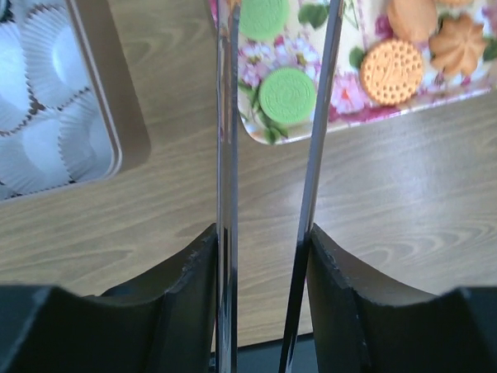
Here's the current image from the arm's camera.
* **side shift to align with the floral tray at (298,47) (centimetres):** right 3
* **fingertip plane to the floral tray at (298,47) (centimetres):** 17
